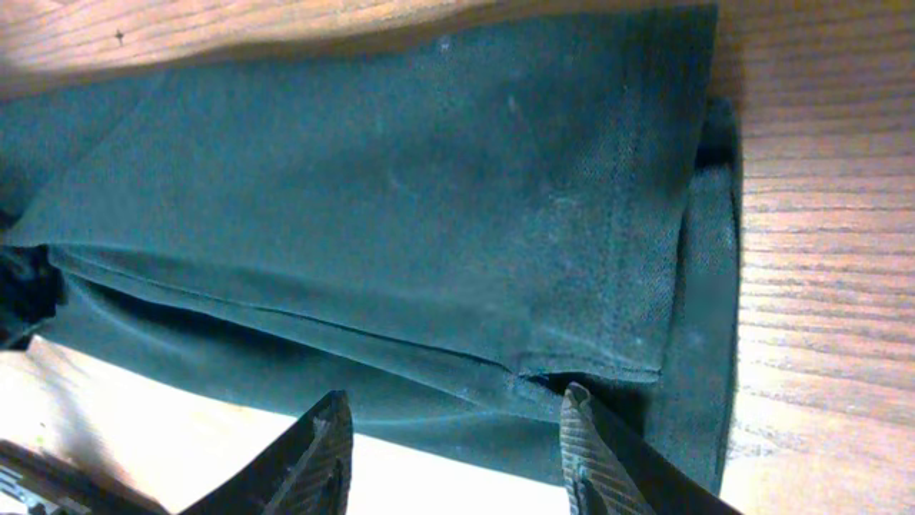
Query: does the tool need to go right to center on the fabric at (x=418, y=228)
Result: No
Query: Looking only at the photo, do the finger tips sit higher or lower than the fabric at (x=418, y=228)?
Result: Lower
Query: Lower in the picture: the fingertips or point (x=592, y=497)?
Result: Point (x=592, y=497)
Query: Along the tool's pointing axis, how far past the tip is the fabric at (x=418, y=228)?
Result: 0.084 m
